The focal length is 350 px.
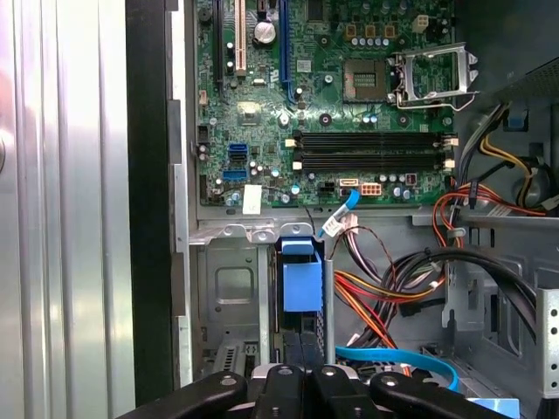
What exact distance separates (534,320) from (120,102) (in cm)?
38.7

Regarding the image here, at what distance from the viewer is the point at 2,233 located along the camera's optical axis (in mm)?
333

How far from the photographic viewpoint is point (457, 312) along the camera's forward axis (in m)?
0.296

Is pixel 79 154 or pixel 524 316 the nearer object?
pixel 524 316

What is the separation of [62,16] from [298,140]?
26.0 centimetres

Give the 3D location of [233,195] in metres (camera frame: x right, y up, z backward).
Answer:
(-0.042, 0.017, -0.320)

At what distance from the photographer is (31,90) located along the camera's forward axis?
33.1 cm

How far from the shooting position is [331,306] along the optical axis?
0.657 ft

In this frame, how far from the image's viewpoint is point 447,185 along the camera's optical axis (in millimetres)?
334

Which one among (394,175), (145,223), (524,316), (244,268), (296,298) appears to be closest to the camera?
(145,223)

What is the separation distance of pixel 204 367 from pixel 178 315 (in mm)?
160

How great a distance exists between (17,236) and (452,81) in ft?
1.476

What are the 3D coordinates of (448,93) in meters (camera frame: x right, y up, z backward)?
(0.155, 0.110, -0.314)

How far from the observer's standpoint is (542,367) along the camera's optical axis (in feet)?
0.630

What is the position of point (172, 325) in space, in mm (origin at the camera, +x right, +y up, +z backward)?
(-53, -55, -171)

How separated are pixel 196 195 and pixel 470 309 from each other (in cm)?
26.5

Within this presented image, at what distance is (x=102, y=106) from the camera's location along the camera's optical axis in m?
0.336

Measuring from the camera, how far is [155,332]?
0.554 ft

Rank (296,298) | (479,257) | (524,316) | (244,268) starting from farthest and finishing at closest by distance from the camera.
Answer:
(244,268) > (479,257) > (524,316) > (296,298)

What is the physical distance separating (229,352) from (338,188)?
0.183 metres

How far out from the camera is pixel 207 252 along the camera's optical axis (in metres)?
0.341

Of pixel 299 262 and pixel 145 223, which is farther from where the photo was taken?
pixel 299 262

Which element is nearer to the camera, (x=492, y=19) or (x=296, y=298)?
(x=296, y=298)
